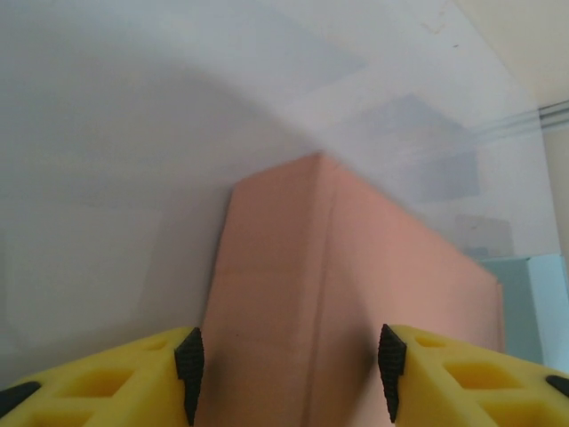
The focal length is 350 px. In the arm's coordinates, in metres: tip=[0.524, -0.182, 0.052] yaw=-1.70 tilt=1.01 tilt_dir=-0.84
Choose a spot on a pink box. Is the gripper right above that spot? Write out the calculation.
Pink box: at (324, 261)
Going straight down, the gripper lands at: (290, 343)
Error right in the image ≈ -0.001 m
Error up in the image ≈ 0.021 m
Image right, in the arm's axes = (cos(yaw), sin(yaw)) = (cos(-1.70), sin(-1.70)) = (-0.129, -0.992)
Image up, in the arm's axes = (-sin(yaw), cos(yaw)) = (0.992, -0.129)
Move = error right * image right + error up * image up = -0.001 * (-0.129, -0.992) + 0.021 * (0.992, -0.129) = (0.021, -0.002) m
Goal = tip + move = (0.524, -0.182) + (0.021, -0.002) = (0.545, -0.184) m
Distance to move = sqrt(0.021^2 + (-0.002)^2) = 0.021 m
Lined up (within 0.02 m)? 0.021 >= 0.02, so no
